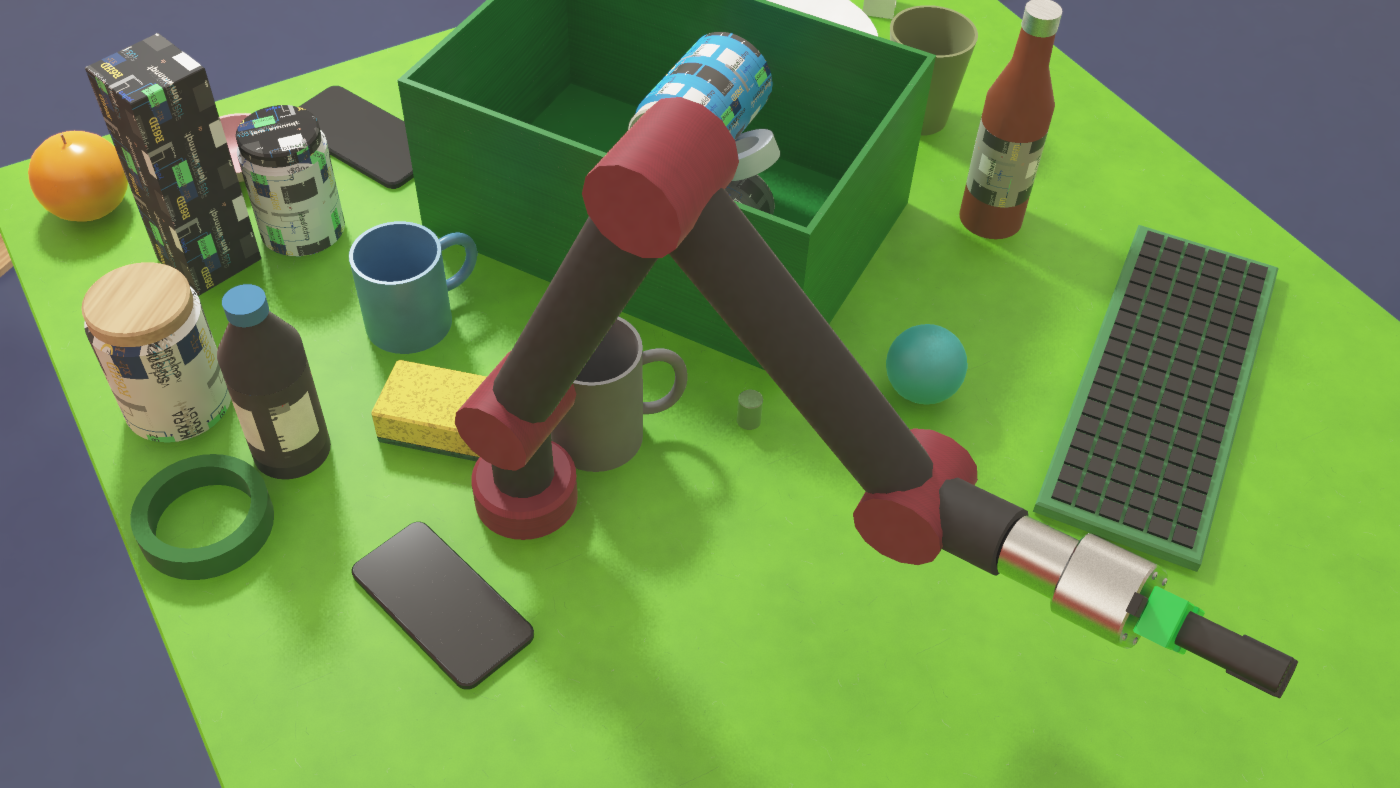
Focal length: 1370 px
Question: How far off is the phone near (363,135) from whoever took this picture? Give it in centimeters.
Answer: 134.6

Question: Range to the jar near (290,180)? Give it in centimeters.
Answer: 117.3

Question: Camera-to-mug near (614,403) range? Give it in centimeters.
Answer: 103.9

Question: Give an estimate of the distance between the jar near (290,180) and the phone near (363,135). Give it in centimeters.
Answer: 18.8

Question: So how far away from us is pixel (991,158) in this picture? Give it in centimeters.
Answer: 122.2

Question: Is it the case that pixel (1178,507) lies farther from the camera than pixel (575,80)?
Answer: No.

Question: Has pixel (611,336) got more than 50 cm of space between it and the camera?
Answer: Yes.

